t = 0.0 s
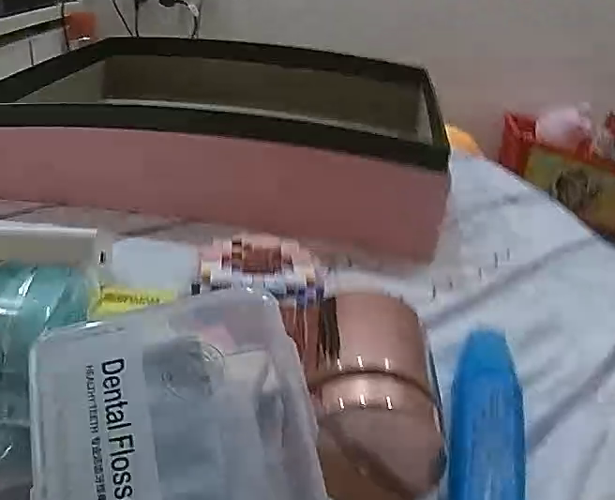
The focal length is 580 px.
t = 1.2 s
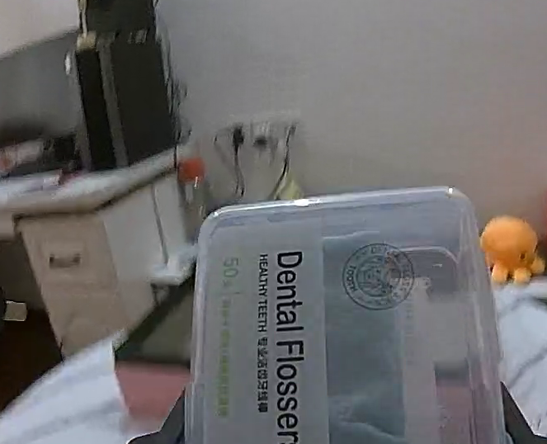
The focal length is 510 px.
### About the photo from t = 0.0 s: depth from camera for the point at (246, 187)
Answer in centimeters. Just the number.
28.1

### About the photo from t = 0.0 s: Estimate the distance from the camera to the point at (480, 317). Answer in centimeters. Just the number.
24.2

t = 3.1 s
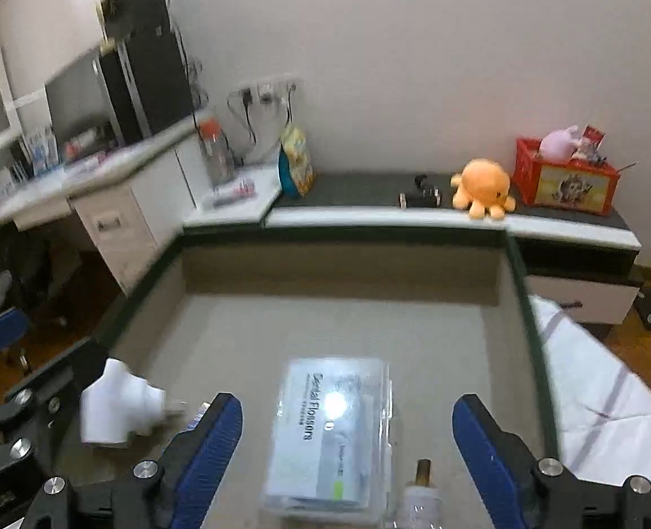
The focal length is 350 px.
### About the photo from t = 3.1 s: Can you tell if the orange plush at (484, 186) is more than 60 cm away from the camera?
Yes.

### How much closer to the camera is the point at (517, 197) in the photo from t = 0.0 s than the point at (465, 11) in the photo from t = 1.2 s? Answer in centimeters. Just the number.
86.9

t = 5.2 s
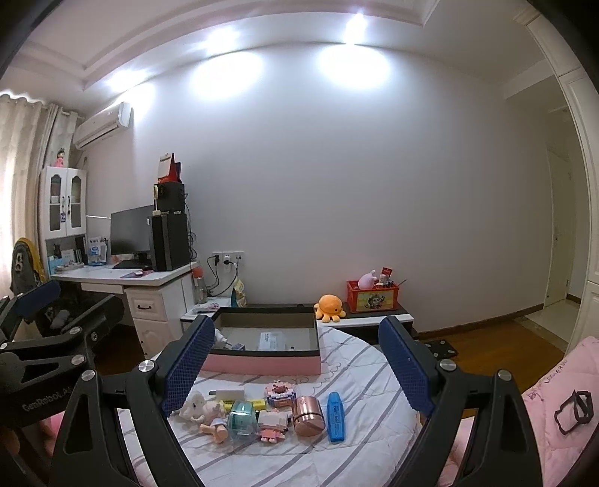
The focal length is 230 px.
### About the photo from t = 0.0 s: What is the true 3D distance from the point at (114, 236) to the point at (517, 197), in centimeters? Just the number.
26.2

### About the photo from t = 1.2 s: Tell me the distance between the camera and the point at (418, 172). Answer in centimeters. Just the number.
143.1

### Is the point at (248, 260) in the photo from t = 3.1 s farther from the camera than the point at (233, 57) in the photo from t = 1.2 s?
No.

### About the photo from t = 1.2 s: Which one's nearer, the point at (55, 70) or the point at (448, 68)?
point at (448, 68)

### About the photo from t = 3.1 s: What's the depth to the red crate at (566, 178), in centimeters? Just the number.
83.7

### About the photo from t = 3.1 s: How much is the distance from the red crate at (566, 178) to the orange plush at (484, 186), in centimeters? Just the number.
29.0

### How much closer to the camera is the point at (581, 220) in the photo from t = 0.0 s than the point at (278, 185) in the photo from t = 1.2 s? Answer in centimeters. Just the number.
31.6

